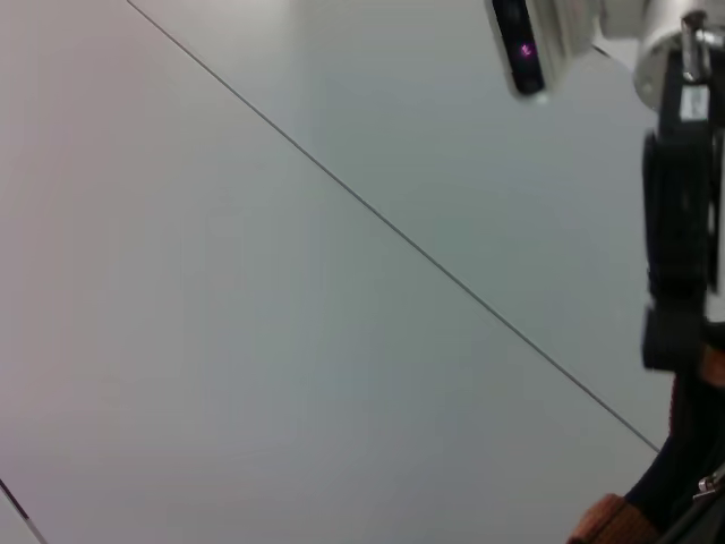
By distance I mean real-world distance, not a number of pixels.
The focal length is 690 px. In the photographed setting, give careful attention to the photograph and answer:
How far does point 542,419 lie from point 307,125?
0.340m

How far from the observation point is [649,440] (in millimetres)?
553

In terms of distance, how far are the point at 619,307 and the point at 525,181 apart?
0.467 ft

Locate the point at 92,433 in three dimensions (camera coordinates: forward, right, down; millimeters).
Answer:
(528, -199, 120)

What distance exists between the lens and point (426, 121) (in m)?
0.668

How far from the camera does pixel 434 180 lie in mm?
641

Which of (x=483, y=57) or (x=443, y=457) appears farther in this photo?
(x=483, y=57)

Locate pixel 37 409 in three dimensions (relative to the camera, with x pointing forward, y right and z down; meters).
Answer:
(0.533, -0.242, 0.103)

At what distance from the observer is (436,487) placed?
0.527 m

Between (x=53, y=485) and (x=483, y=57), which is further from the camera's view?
(x=483, y=57)

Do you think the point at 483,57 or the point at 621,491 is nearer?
the point at 621,491

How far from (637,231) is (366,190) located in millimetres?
248

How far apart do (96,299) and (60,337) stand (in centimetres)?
4.0

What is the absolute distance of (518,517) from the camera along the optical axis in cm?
52.2

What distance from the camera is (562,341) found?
0.584m

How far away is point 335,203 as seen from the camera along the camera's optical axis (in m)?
0.625

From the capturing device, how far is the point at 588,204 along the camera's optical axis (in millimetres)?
640

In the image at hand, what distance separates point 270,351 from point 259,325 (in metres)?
0.024

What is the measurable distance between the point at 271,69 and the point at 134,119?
141 mm

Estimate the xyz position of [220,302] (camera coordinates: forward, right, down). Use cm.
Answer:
(57.8, -11.3, 2.3)

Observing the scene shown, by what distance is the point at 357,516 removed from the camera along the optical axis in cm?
51.5
